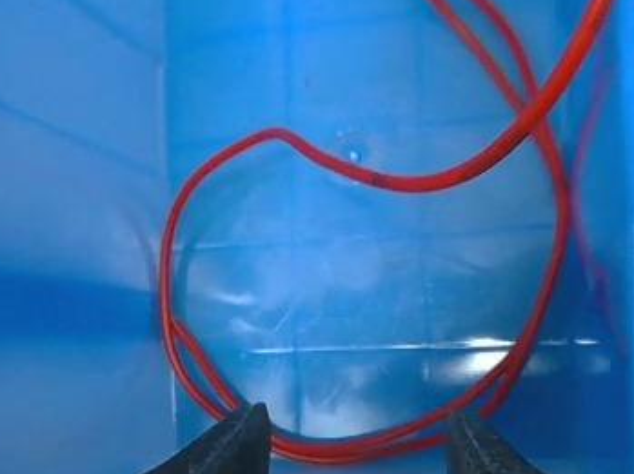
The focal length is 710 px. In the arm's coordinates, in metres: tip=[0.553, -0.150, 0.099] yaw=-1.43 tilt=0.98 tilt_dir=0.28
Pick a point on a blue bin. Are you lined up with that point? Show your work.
Blue bin: pixel (33, 62)
Where the gripper would land if lowered straight down: (407, 415)
Gap right in the image ≈ -0.084 m
Gap up in the image ≈ 0.090 m
Image right, in the arm's axes = (cos(yaw), sin(yaw)) = (cos(-1.43), sin(-1.43)) = (0.140, -0.990)
Image up, in the arm's axes = (-sin(yaw), cos(yaw)) = (0.990, 0.140)
Move = gap right × image right + gap up × image up = -0.084 × (0.140, -0.990) + 0.090 × (0.990, 0.140) = (0.077, 0.096) m
Goal = tip + move = (0.553, -0.150) + (0.077, 0.096) = (0.630, -0.054) m
Distance to move = √(0.077² + 0.096²) = 0.123 m
Lined up (within 0.02 m)? 0.123 ≥ 0.02, so no
